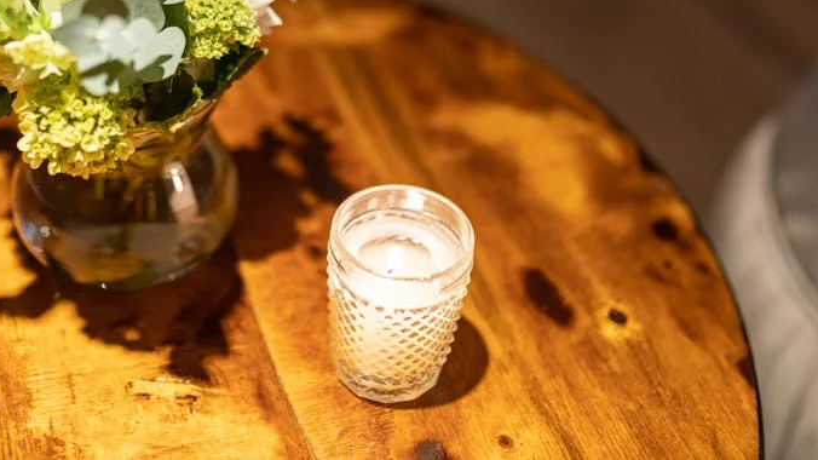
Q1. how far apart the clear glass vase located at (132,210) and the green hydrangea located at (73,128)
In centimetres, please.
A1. 10.8 centimetres

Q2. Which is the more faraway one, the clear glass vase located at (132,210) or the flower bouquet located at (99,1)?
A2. the clear glass vase

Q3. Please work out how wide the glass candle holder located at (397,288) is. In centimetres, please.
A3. 5.7 centimetres

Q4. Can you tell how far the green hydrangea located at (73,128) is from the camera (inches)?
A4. 29.7 inches

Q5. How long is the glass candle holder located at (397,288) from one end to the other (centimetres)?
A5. 9.0 centimetres

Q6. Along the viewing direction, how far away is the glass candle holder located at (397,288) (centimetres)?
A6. 80.0 centimetres

